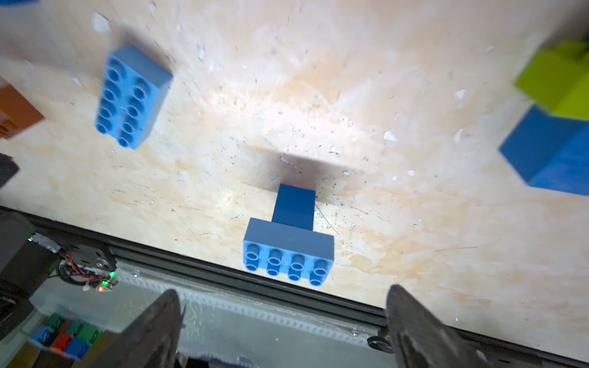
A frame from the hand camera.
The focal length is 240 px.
Query: What distance is the spot at [51, 180] from the camera at? (in cm)
Result: Approximately 25.1 cm.
Query: What distance is the brown square brick seen at [5, 111] from the camera at? (in cm)
Result: Approximately 16.9 cm.
Query: What distance is the darker blue square brick seen at [295, 206] from the camera at? (in cm)
Result: Approximately 19.3 cm.
Query: What distance is the spot at [486, 295] from the camera at? (in cm)
Result: Approximately 27.4 cm.
Query: What distance is the spot at [492, 332] from the camera at? (in cm)
Result: Approximately 32.7 cm.
